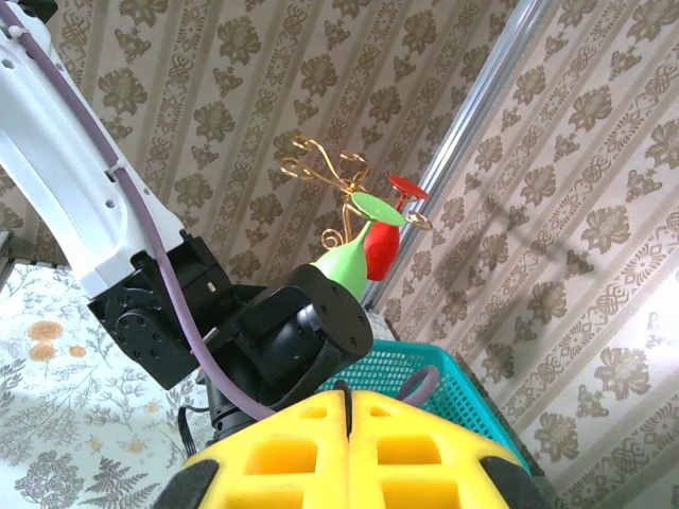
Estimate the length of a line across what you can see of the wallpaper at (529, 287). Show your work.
Physical size ≈ 69.9 cm
Endpoints: (529, 48), (529, 456)
Size in pixels = 456 - 48 = 408 px
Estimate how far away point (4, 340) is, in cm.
53.0
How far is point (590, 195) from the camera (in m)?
0.61
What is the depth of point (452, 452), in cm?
6.5
